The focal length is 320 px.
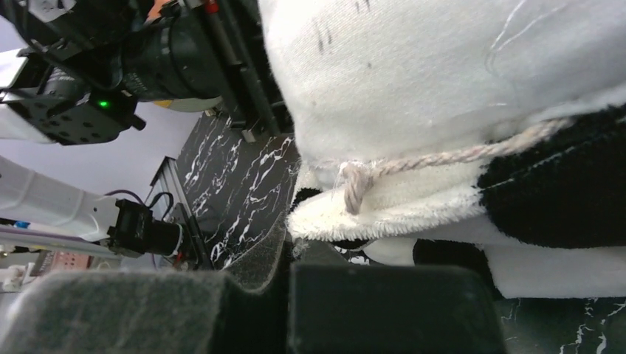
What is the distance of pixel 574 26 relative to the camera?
0.065 meters

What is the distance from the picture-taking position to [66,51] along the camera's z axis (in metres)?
0.204

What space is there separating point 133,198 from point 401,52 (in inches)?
35.88

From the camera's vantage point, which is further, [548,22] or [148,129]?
[148,129]

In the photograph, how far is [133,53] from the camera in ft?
0.696

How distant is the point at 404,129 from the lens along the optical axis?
0.291 ft

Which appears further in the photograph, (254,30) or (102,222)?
(102,222)

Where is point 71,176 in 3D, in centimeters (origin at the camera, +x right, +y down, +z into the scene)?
(-57.6, -0.9, 75.3)

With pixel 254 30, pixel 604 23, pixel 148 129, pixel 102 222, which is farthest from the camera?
pixel 148 129

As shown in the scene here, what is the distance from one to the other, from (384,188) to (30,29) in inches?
9.35

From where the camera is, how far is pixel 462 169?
0.086 meters

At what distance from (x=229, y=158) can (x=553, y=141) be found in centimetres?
55.7

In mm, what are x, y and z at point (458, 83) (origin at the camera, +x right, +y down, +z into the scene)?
(36, -24, 79)

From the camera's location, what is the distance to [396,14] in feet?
0.259

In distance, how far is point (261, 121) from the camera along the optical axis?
203 mm

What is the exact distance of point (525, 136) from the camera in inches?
3.14

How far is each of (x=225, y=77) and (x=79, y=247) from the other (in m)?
0.708

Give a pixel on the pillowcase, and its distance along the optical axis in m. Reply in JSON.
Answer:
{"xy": [384, 214], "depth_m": 0.094}
